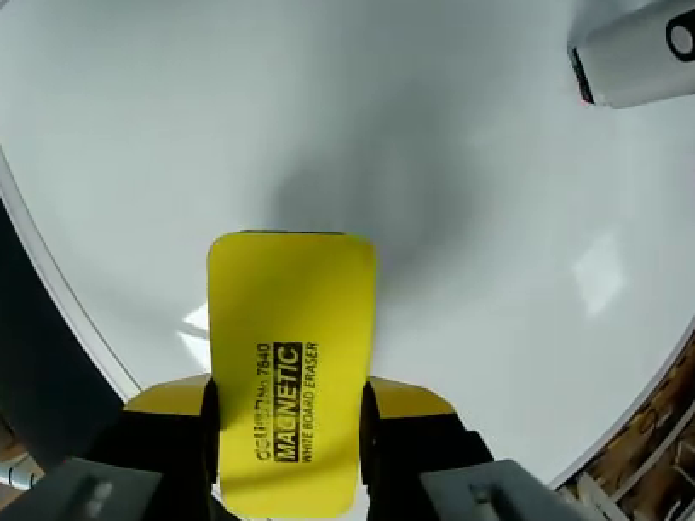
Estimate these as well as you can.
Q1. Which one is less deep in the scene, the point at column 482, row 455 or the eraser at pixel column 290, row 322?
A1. the point at column 482, row 455

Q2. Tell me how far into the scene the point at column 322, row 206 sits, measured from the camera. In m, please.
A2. about 0.17 metres

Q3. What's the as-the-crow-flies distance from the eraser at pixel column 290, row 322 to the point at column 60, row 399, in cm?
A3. about 21 centimetres

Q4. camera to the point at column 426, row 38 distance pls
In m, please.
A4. about 0.16 metres

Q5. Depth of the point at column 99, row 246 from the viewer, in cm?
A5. about 16 centimetres

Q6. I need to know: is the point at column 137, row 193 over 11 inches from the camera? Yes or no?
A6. no

